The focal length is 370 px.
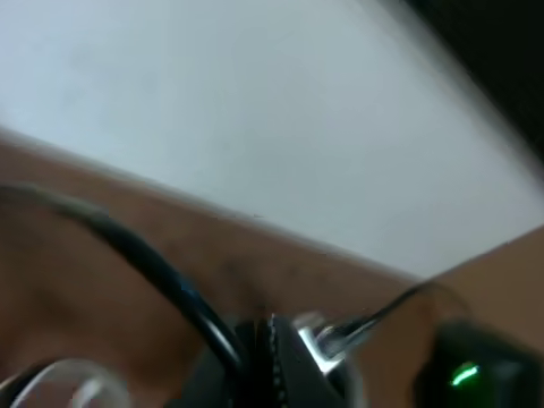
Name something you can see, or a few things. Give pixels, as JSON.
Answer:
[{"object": "black cable", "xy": [154, 273]}]

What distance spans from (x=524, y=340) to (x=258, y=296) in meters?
0.666

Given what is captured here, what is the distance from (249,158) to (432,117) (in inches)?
10.46

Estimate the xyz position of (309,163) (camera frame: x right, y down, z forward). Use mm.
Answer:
(57, -61, 565)

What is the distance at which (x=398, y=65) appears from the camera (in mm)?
449

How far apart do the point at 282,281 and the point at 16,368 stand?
0.397m

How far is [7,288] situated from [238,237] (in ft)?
1.093

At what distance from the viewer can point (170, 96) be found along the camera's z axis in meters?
0.426

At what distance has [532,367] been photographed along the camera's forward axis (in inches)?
8.84

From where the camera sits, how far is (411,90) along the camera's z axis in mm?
484

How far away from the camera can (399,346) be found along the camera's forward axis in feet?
2.538

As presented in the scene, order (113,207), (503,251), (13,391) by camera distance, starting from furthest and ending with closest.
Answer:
(503,251), (113,207), (13,391)

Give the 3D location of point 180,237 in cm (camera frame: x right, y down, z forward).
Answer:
(-13.0, 4.7, 51.8)

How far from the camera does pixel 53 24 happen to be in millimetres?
337

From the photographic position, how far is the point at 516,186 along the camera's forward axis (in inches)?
28.58

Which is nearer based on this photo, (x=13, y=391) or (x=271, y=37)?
(x=13, y=391)

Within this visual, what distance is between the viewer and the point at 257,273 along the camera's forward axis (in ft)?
1.941

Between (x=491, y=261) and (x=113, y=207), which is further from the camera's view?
(x=491, y=261)
